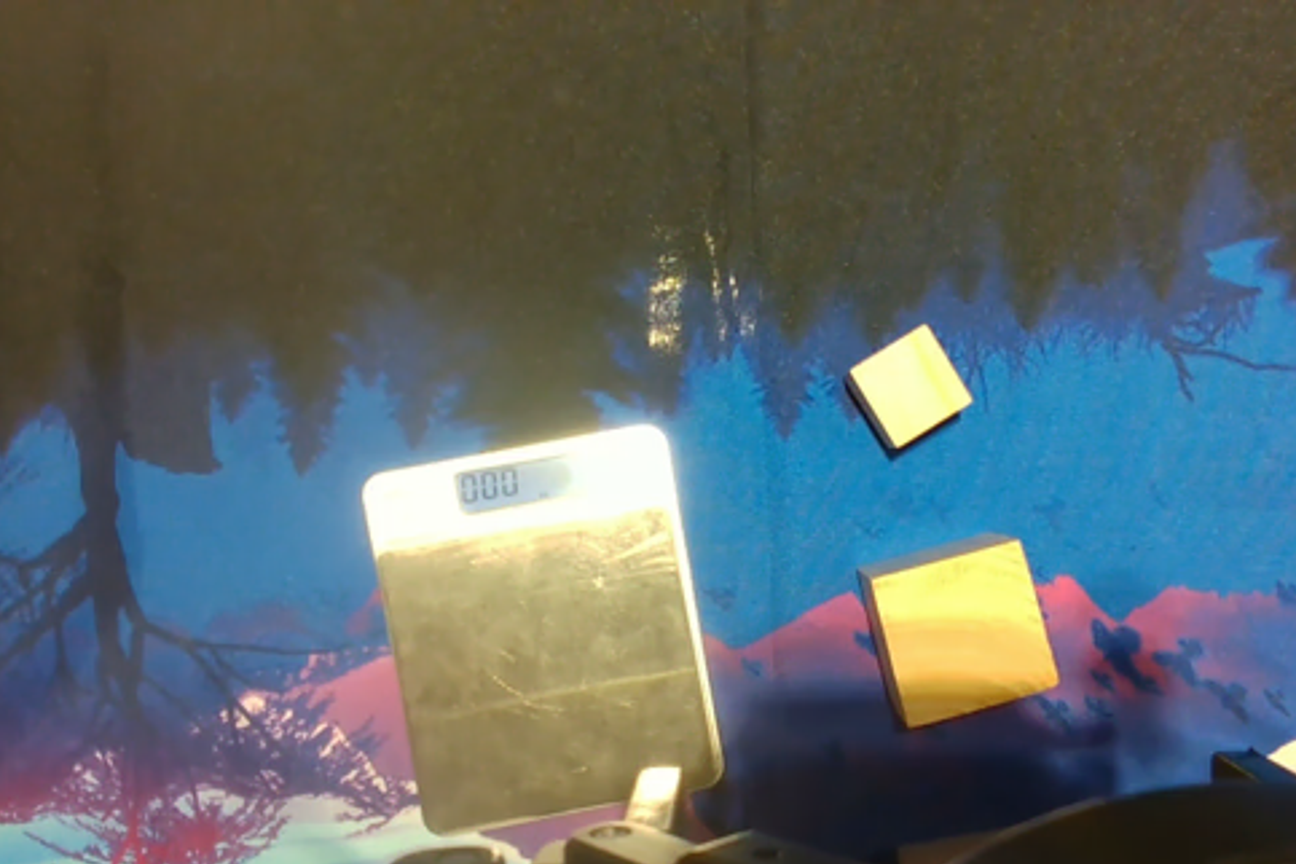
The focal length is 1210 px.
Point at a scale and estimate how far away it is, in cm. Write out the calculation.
Pixel: (529, 546)
Opposite edges: (511, 448), (577, 807)
Size in pixels = √((577 - 511)² + (807 - 448)²) = 365 px
Actual size ≈ 12.5 cm
Depth = focal length · actual size / size in pixels = 1210 · 12.5 / 365 = 41.4 cm
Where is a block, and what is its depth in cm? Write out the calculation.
Pixel: (951, 599)
Opposite edges: (935, 547), (981, 710)
Size in pixels = √((981 - 935)² + (710 - 547)²) = 169 px
Actual size ≈ 5.3 cm
Depth = focal length · actual size / size in pixels = 1210 · 5.3 / 169 = 37.9 cm
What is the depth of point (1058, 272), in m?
0.425
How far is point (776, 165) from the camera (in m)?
0.425
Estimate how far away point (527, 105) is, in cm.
42.5
